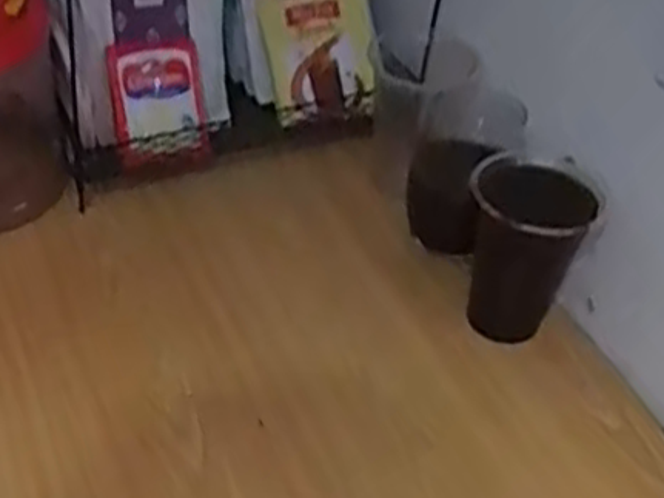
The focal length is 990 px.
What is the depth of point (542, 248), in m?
0.655
